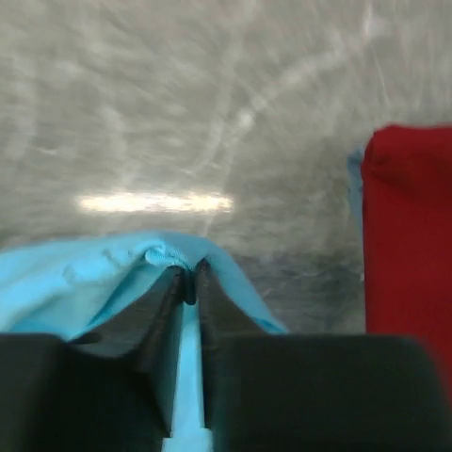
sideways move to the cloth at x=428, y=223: Right 15.8 cm.
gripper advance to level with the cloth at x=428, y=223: 8.0 cm.
